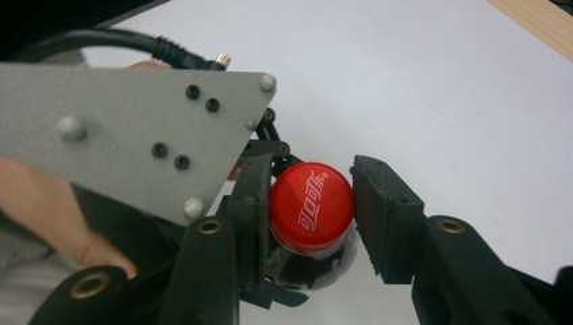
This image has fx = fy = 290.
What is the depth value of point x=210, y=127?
Around 9.3 cm.
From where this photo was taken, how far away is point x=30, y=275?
Around 29.4 cm.
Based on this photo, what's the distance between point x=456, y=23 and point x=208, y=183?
Around 42.2 cm.
